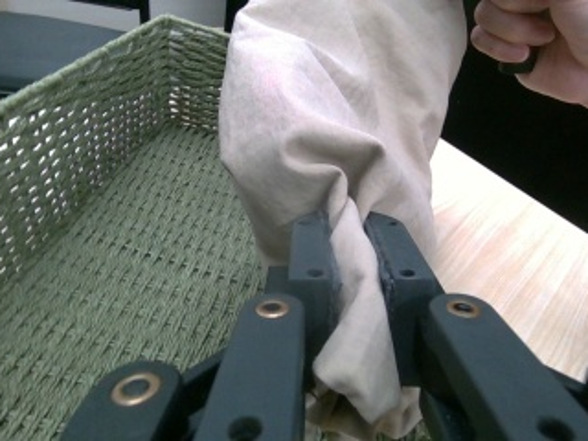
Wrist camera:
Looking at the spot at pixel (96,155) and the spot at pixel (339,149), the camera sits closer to the spot at pixel (339,149).
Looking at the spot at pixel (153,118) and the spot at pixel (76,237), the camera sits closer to the spot at pixel (76,237).
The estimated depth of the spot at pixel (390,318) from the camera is 0.08 metres.
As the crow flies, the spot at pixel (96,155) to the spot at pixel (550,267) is 0.48 metres.
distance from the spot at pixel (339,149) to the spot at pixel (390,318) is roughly 0.05 metres
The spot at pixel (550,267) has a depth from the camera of 0.44 metres.
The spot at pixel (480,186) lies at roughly 0.53 metres from the camera.
